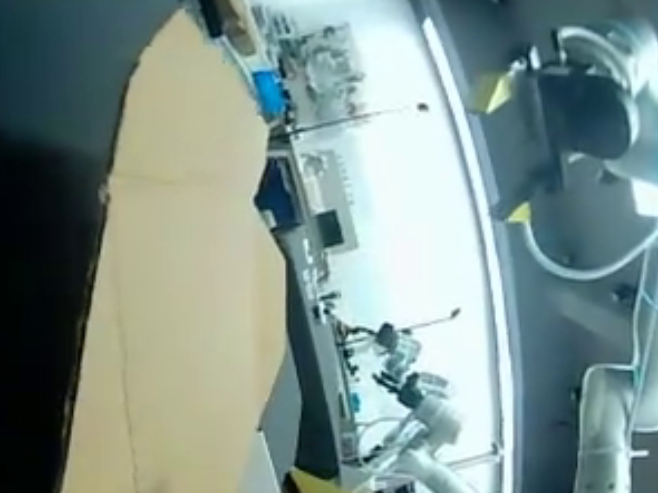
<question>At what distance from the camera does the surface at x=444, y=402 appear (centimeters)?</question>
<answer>It's about 150.7 cm away.</answer>
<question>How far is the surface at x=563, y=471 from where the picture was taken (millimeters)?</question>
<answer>It's roughly 4483 mm from the lens.</answer>
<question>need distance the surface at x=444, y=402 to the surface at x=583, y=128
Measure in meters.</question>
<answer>That's roughly 1.298 m.</answer>
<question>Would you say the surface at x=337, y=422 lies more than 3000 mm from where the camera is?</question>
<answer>no</answer>
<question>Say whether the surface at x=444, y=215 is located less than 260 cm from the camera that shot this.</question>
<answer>no</answer>
